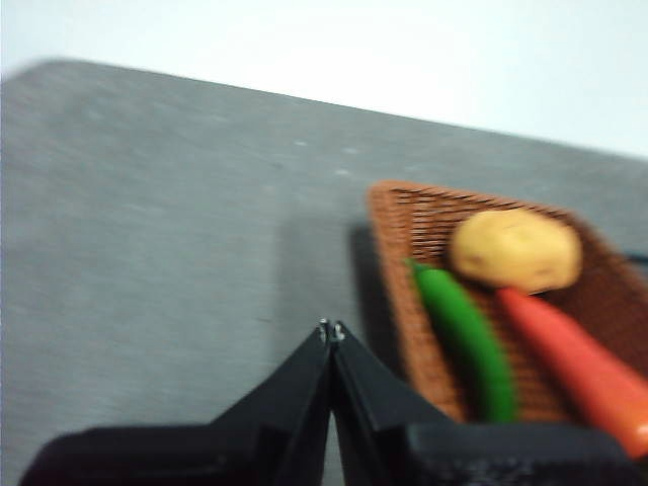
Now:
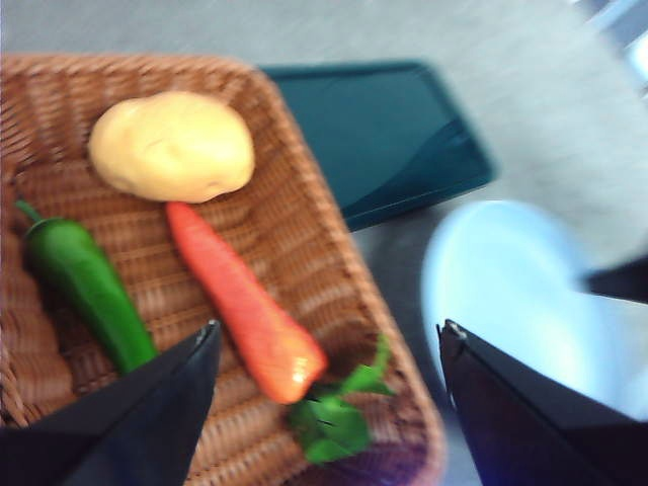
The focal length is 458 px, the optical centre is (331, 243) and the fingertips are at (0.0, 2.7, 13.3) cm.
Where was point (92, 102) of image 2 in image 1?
[451, 220]
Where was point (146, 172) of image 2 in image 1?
[497, 249]
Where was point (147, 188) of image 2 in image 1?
[491, 268]
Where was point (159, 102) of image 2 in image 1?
[507, 212]
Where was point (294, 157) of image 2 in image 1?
[613, 265]
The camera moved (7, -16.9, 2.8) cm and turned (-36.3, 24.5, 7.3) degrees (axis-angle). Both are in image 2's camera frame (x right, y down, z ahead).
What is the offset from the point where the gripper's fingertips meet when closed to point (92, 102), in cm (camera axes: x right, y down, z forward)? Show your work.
Same point in image 1: (451, 220)
Lens distortion: small
Corrected for the turn = (451, 220) rotated by (36.3, -24.5, -7.3) degrees = (222, -137)
Disparity in y = -137 - 102 = -239 px
Pixels from centre = -137 - 243 = -380 px
Depth = (focal length * move down - pixels from centre * move ahead) / disparity = (458 * (-16.9) - (-380) * 2.8) / (-239) = (-7740.2 - (-1064)) / (-239) = -6676.2 / (-239) = 27.9 cm
Right of the camera ~ -14.4 cm
Down from the camera ~ -8.5 cm
From the fingertips = (right, down, depth) - fingertips = (-14.4, -8.5, 27.9) - (0.0, 2.7, 13.3) = (-14.4, -11.2, 14.6) cm
Between the fingers? no
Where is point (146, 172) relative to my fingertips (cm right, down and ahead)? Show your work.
Same point in image 1: (497, 249)
Lens distortion: small
Corrected for the turn = (497, 249) rotated by (36.3, -24.5, -7.3) degrees = (279, -91)
Disparity in y = -91 - 172 = -263 px
Pixels from centre = -91 - 243 = -334 px
Depth = (focal length * move down - pixels from centre * move ahead) / disparity = (458 * (-16.9) - (-334) * 2.8) / (-263) = (-7740.2 - (-935.2)) / (-263) = -6805 / (-263) = 25.9 cm
Right of the camera = (x - centre x) * depth / focal length = (146 - 331) * 25.9 / 458 = -10.5 cm
Down from the camera = (y - centre y) * depth / focal length = (172 - 243) * 25.9 / 458 = -4.0 cm
From the fingertips = (right, down, depth) - fingertips = (-10.5, -4.0, 25.9) - (0.0, 2.7, 13.3) = (-10.5, -6.7, 12.6) cm
Between the fingers? no
